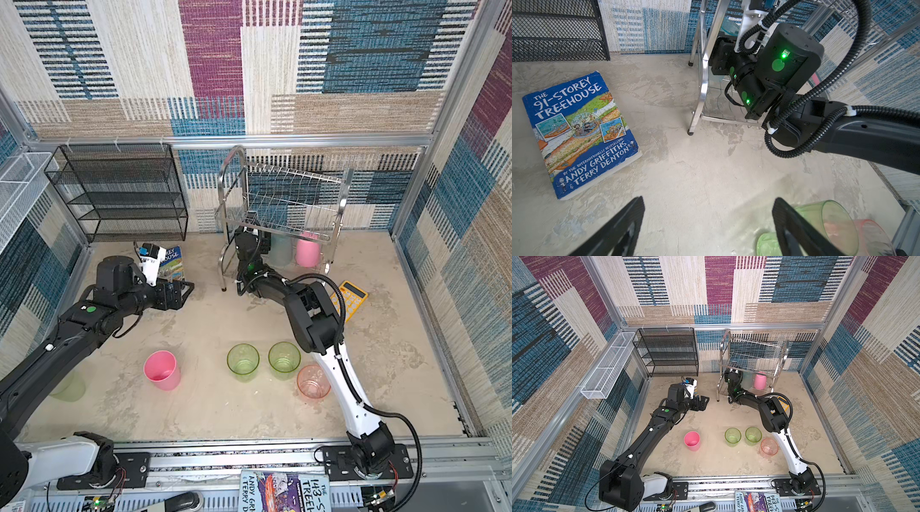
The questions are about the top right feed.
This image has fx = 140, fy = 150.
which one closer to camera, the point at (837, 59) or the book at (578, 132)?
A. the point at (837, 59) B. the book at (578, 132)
B. the book at (578, 132)

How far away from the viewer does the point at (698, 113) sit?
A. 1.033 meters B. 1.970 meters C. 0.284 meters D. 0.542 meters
C. 0.284 meters

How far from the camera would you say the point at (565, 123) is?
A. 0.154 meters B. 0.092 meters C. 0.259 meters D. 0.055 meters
C. 0.259 meters

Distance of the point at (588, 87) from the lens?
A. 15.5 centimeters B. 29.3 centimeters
B. 29.3 centimeters

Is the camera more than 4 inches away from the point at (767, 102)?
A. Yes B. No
A. Yes

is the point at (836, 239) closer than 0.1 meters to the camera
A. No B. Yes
A. No

